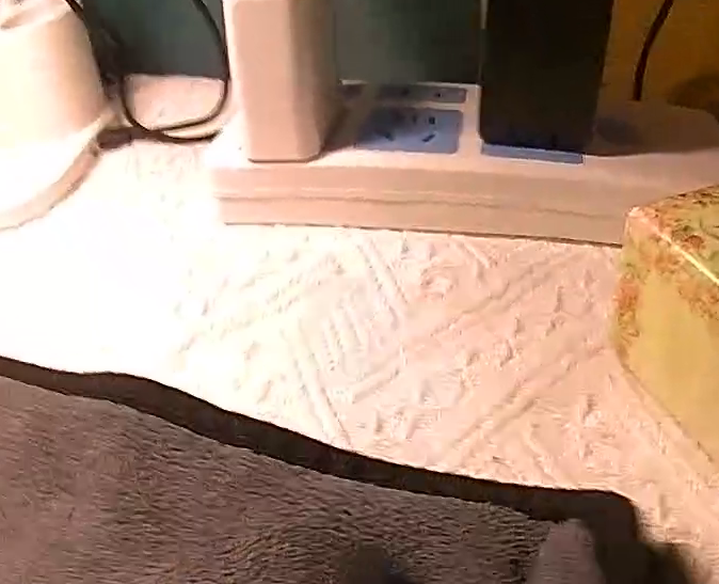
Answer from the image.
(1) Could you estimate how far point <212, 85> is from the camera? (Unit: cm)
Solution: 30.5 cm.
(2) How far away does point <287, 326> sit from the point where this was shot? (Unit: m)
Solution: 0.191 m.
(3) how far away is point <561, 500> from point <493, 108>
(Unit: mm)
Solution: 130 mm.
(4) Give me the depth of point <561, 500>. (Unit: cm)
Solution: 13.1 cm.
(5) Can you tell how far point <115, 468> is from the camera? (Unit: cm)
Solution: 14.5 cm.
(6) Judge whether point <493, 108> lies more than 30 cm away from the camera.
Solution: No.
